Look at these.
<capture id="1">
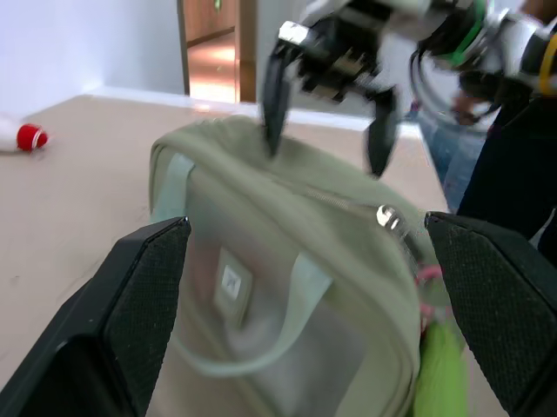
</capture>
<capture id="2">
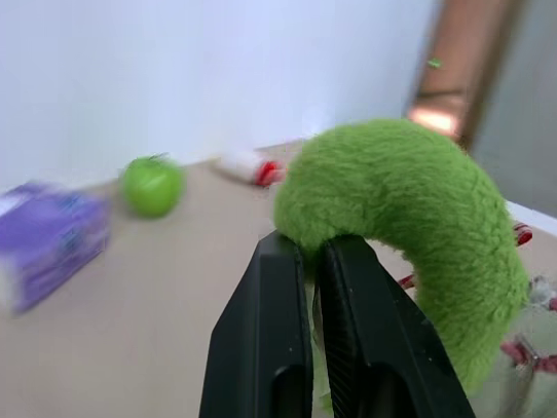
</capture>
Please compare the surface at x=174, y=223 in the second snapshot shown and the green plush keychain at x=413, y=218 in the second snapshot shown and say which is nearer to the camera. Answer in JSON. {"answer": "green plush keychain at x=413, y=218 in the second snapshot shown"}
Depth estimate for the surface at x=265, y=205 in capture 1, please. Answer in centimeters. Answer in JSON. {"answer_cm": 19.4}
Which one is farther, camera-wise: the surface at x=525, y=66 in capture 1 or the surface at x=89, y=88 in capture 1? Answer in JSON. {"answer": "surface at x=89, y=88 in capture 1"}
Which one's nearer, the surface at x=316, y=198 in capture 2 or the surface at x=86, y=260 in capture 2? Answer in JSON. {"answer": "surface at x=316, y=198 in capture 2"}
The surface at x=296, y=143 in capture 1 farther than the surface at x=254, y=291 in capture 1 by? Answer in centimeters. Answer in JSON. {"answer_cm": 3.9}
